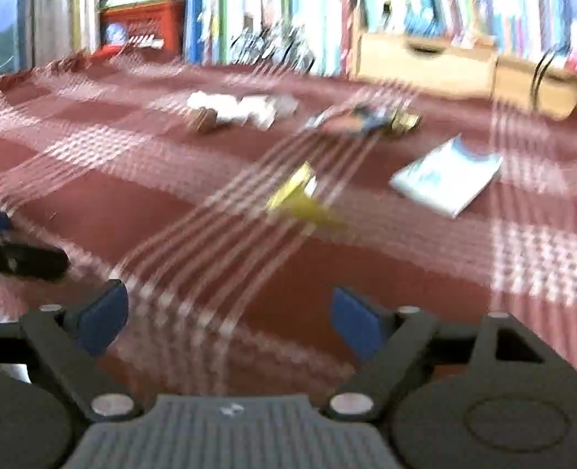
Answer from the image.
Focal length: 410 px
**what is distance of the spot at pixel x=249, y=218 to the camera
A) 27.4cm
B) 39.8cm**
A

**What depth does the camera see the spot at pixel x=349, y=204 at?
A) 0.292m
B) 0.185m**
A

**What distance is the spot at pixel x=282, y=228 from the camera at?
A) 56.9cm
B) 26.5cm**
B

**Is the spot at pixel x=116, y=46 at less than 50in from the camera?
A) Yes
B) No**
A

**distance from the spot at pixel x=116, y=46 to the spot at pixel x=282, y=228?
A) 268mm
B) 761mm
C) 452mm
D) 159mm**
B

